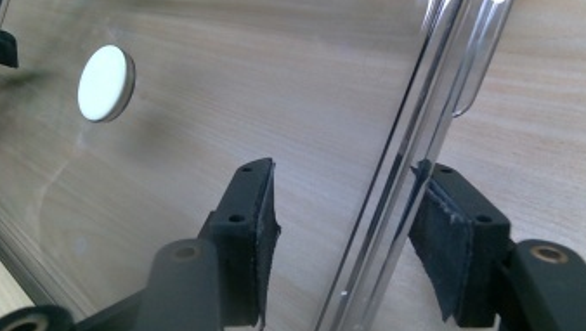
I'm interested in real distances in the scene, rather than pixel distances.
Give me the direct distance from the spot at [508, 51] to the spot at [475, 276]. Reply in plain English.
They're about 105 millimetres apart.
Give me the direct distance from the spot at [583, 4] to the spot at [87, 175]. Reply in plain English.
They're about 238 millimetres apart.
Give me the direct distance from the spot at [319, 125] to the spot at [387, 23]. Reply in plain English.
They're about 58 millimetres apart.
